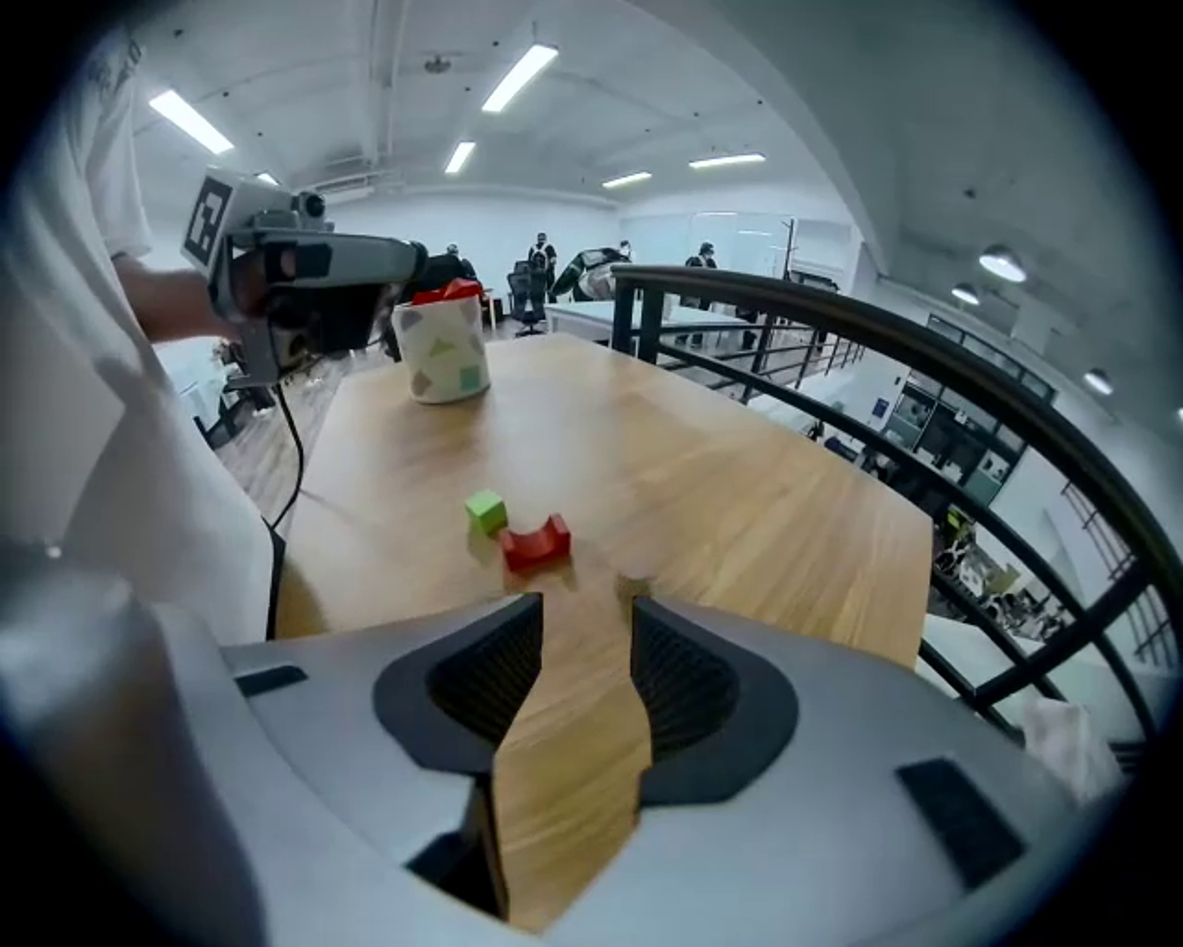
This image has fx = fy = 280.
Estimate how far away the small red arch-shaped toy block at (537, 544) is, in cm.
24.8
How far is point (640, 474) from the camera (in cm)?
35.9
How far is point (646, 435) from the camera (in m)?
0.436
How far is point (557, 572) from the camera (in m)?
0.244
